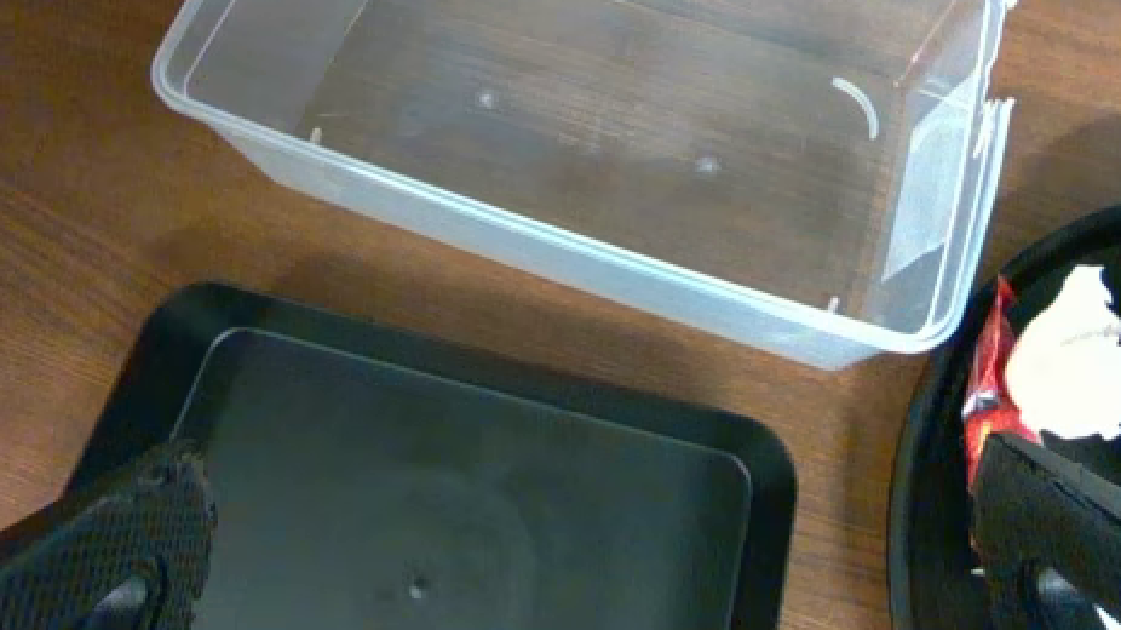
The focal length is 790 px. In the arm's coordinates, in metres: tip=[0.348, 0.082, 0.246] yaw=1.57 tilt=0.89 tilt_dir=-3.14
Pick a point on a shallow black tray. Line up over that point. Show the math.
Shallow black tray: at (463, 493)
Where the gripper would land: (595, 542)
Offset right in the picture ≈ -0.055 m
Offset up in the picture ≈ 0.019 m
Picture right, in the arm's axes = (cos(yaw), sin(yaw)) = (cos(1.57), sin(1.57)) = (0.001, 1.000)
Picture up, in the arm's axes = (-sin(yaw), cos(yaw)) = (-1.000, 0.001)
Move = offset right × picture right + offset up × picture up = -0.055 × (0.001, 1.000) + 0.019 × (-1.000, 0.001) = (-0.019, -0.055) m
Goal = tip + move = (0.348, 0.082) + (-0.019, -0.055) = (0.329, 0.027) m
Length of the move = √((-0.019)² + (-0.055)²) = 0.058 m
Lined up already (within 0.02 m)? 0.058 ≥ 0.02, so no
